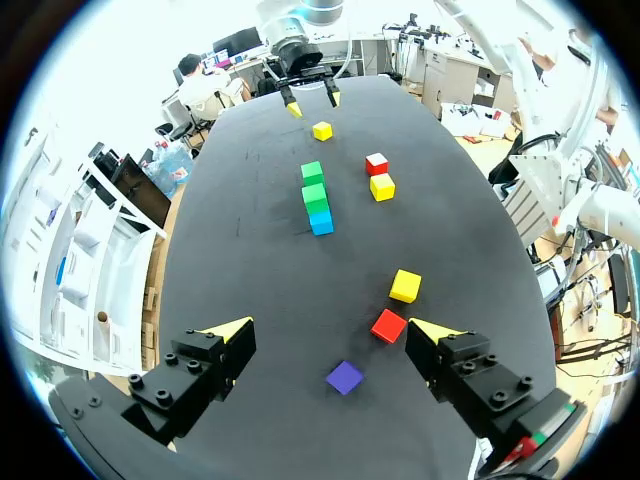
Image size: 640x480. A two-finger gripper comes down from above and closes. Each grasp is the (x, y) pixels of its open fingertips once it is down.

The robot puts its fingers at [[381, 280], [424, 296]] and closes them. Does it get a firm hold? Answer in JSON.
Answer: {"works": true}

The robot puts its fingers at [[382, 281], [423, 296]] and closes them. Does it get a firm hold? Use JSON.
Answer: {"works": true}

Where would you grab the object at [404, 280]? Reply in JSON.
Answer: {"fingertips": [[384, 282], [421, 295]]}

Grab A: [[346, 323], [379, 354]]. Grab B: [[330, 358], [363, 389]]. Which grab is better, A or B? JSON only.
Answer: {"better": "B", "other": "misses"}

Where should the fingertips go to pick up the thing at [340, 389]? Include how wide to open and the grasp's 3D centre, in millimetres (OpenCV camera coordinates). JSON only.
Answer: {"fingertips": [[330, 361], [362, 388]], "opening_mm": 52, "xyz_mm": [20, 156, 217]}

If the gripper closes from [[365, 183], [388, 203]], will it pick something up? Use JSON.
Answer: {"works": true}

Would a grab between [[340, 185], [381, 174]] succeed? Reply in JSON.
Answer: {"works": false, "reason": "misses"}

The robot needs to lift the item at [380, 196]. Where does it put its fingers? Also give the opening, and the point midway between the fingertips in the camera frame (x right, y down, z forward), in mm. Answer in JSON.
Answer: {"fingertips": [[362, 194], [398, 186]], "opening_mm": 65, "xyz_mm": [86, -91, 335]}

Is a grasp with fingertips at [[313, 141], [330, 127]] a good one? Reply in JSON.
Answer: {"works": true}

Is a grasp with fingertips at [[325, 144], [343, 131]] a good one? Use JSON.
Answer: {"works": false, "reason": "misses"}

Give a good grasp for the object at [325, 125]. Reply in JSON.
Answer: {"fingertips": [[309, 142], [338, 129]]}

